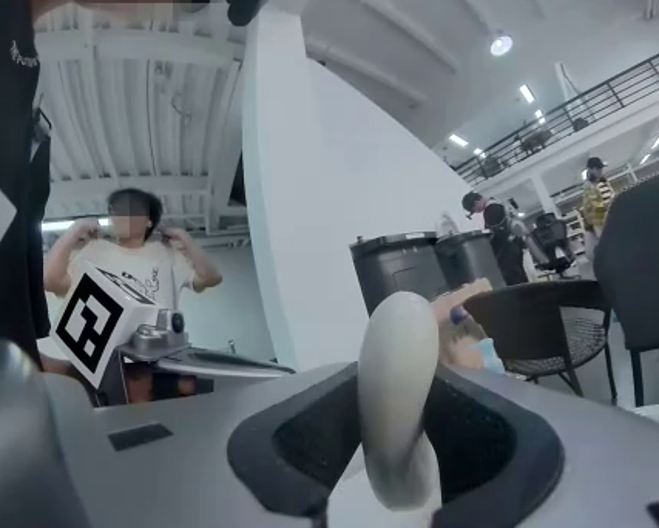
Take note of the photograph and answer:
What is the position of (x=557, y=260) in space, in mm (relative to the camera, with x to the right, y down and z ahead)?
(2936, -1, 2110)

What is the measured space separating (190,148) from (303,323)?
7.820ft

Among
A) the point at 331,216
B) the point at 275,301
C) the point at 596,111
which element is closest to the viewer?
the point at 275,301

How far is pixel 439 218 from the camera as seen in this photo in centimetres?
250.8

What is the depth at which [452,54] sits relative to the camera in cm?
340.0

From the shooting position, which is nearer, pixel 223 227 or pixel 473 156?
pixel 223 227

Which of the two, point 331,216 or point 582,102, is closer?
point 331,216

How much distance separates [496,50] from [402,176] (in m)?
3.90

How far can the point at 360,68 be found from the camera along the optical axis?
386.6cm

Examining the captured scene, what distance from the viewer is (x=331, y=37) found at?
3.28 m

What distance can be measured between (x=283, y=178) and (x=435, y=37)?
529.6 centimetres

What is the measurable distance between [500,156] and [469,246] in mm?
4848

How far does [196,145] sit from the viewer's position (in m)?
2.11

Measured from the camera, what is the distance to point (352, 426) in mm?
94

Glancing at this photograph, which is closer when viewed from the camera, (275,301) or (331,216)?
(275,301)

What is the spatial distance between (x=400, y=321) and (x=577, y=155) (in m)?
5.81

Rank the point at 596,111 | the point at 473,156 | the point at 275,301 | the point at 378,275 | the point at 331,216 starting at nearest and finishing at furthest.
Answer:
the point at 275,301 → the point at 331,216 → the point at 378,275 → the point at 596,111 → the point at 473,156

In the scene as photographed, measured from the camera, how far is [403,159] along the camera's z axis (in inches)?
98.37

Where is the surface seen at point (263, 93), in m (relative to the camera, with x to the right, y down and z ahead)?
(-0.258, -0.570, 0.704)

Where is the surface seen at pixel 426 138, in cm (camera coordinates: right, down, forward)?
(242.4, -335.5, 525.2)

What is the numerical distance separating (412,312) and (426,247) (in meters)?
1.18

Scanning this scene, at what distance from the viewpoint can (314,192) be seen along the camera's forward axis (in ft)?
2.31

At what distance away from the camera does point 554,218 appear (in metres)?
2.14
